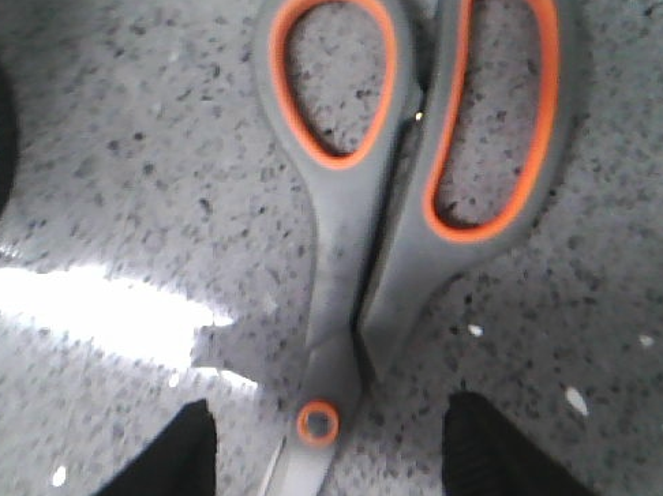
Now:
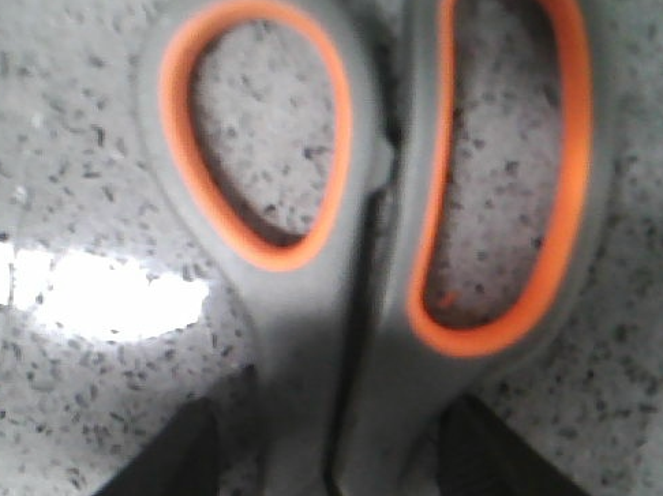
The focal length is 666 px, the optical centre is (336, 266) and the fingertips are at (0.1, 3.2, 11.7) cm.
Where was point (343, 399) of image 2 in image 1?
[369, 271]
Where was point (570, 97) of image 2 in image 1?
[543, 66]
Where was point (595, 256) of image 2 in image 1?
[556, 184]
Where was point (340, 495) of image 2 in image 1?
[361, 339]
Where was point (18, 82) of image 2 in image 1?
[165, 29]
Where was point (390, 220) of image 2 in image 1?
[414, 144]
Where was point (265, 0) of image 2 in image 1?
out of view
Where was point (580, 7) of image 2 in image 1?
[553, 5]
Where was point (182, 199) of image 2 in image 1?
[272, 113]
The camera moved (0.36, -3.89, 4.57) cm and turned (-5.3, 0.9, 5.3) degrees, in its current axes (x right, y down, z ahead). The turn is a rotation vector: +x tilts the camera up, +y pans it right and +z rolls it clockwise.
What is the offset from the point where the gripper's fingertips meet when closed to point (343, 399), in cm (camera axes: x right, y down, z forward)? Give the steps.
In image 1: (369, 271)
Lens distortion: small
Without the rotation = (369, 271) rotated by (5.3, -0.9, -5.3) degrees = (356, 207)
Parallax in y = 207 - 399 = -192 px
Pixels from centre = 207 - 266 = -59 px
Depth = (focal length * move down - pixels from centre * move ahead) / parallax = (666 * (-3.89) - (-59) * 4.57) / (-192) = (-2590.74 - (-269.63)) / (-192) = -2321.11 / (-192) = 12.1 cm
Right of the camera = (x - centre x) * depth / focal length = (343 - 336) * 12.1 / 666 = 0.1 cm
Down from the camera = (y - centre y) * depth / focal length = (399 - 266) * 12.1 / 666 = 2.4 cm
Offset = (right, down, depth) - fingertips = (0.1, 2.4, 12.1) - (0.1, 3.2, 11.7) = (0.0, -0.8, 0.4) cm
Is that point where the fingertips would close? maybe
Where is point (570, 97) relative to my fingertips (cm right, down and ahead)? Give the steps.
In image 1: (543, 66)
Lens distortion: small
Without the rotation = (543, 66) rotated by (5.3, -0.9, -5.3) degrees = (516, -21)
Parallax in y = -21 - 97 = -118 px
Pixels from centre = -21 - 266 = -287 px
Depth = (focal length * move down - pixels from centre * move ahead) / parallax = (666 * (-3.89) - (-287) * 4.57) / (-118) = (-2590.74 - (-1311.59)) / (-118) = -1279.15 / (-118) = 10.8 cm
Right of the camera = (x - centre x) * depth / focal length = (570 - 336) * 10.8 / 666 = 3.8 cm
Down from the camera = (y - centre y) * depth / focal length = (97 - 266) * 10.8 / 666 = -2.7 cm
Offset = (right, down, depth) - fingertips = (3.8, -2.7, 10.8) - (0.1, 3.2, 11.7) = (3.7, -5.9, -0.9) cm
Is that point where the fingertips would close? no
